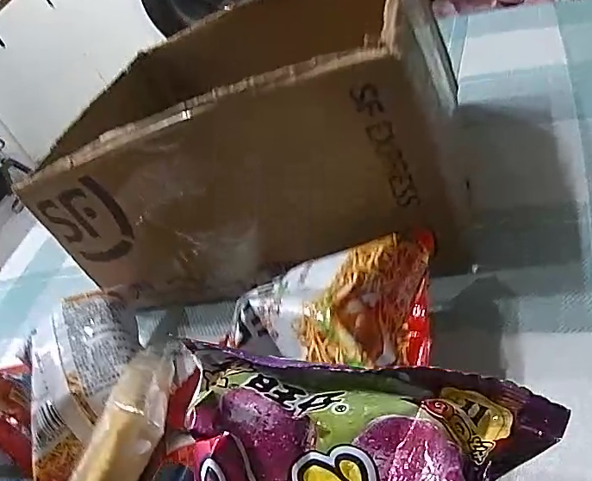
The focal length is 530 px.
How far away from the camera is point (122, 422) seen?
0.169m

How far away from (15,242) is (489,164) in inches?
100.77

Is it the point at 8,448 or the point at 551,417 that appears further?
the point at 8,448

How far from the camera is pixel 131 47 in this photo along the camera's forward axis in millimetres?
2127

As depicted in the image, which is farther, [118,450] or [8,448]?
[8,448]

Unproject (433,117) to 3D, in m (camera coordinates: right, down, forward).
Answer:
(0.051, -0.048, 0.193)

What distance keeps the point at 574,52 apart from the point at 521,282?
0.243 meters

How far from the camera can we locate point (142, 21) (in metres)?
2.009

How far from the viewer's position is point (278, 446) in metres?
0.099

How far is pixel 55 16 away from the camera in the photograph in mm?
2093

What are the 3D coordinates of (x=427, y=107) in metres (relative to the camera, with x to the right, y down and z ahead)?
(0.048, -0.051, 0.189)

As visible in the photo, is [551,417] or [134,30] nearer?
[551,417]

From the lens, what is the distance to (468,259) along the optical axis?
8.94 inches

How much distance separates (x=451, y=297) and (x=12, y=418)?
22.9 centimetres

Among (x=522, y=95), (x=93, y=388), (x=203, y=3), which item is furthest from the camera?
(x=203, y=3)

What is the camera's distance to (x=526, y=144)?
28.5cm

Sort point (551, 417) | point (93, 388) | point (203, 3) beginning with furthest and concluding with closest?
point (203, 3), point (93, 388), point (551, 417)

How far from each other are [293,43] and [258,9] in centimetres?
3.5

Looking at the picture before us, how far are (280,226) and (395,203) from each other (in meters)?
0.055

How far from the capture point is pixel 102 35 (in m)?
2.116

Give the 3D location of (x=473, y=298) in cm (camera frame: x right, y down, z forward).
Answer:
(7.7, 2.4, 21.9)

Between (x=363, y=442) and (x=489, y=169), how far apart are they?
22.4cm

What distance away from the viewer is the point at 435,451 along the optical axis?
0.088 metres
